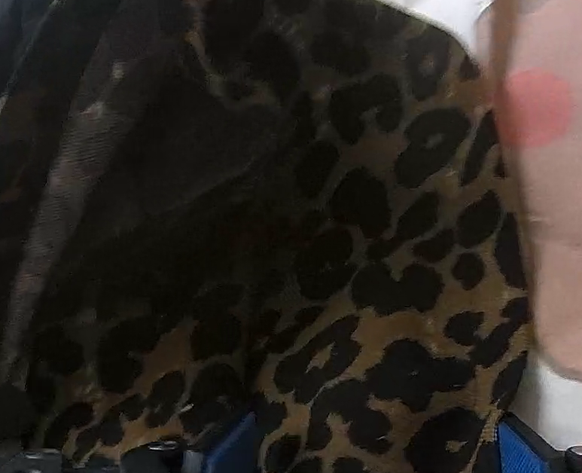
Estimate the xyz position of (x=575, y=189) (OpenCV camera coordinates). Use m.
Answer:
(0.090, -0.016, 0.161)

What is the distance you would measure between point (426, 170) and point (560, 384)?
8.4 centimetres

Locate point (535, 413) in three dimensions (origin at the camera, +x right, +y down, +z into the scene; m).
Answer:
(0.067, 0.049, 0.139)

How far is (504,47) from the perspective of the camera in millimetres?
210

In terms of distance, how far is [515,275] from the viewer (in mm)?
158

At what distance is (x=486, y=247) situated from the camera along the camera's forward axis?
166mm

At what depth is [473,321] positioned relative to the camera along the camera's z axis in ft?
0.51

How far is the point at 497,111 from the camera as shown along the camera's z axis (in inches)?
7.76

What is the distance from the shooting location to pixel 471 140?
0.600 ft

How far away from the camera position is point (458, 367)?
151 millimetres

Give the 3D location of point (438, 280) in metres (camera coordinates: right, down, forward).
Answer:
(0.046, 0.014, 0.168)

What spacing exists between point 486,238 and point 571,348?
45 mm

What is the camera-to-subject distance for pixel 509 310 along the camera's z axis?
154 mm

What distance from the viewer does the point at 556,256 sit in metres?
0.16
